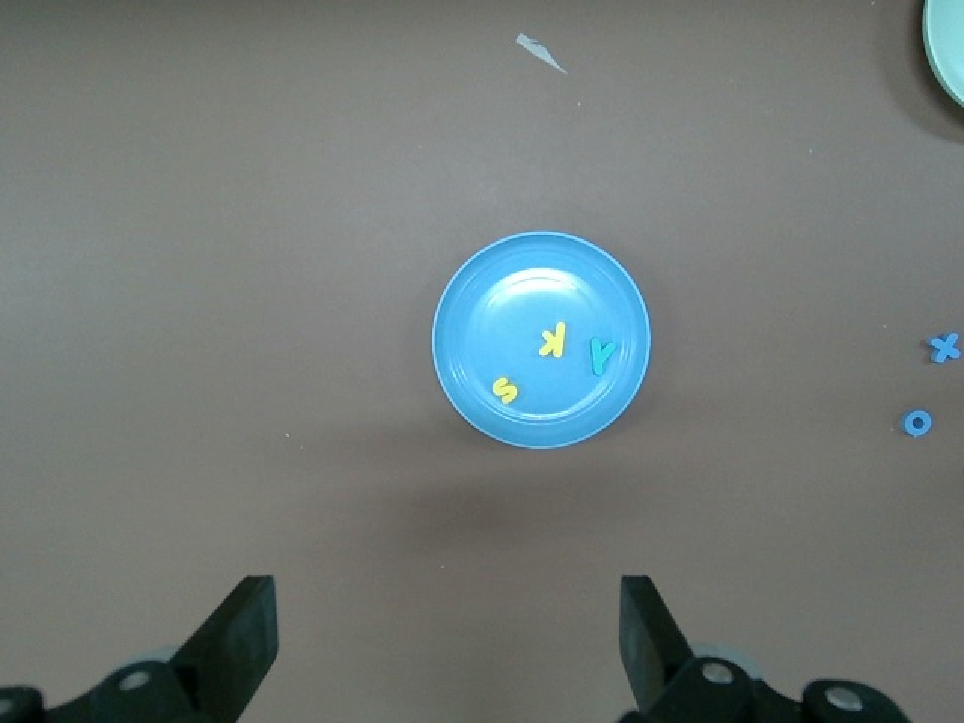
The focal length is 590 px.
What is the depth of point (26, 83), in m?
0.537
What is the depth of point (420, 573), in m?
0.584
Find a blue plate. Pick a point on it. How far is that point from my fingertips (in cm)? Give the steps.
Where the fingertips would meet: at (450, 588), depth ~ 16.4 cm
Blue plate: at (539, 332), depth ~ 54.5 cm
Ahead = object depth - fingertip depth = 54.5 - 16.4 = 38.1 cm
Right of the fingertips ~ 6.0 cm
Down from the fingertips ~ -9.6 cm
Distance = sqrt(ahead**2 + right**2 + down**2) = sqrt(38.1**2 + 6.0**2 + (-9.6)**2) = 39.7 cm
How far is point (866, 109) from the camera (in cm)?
52.2
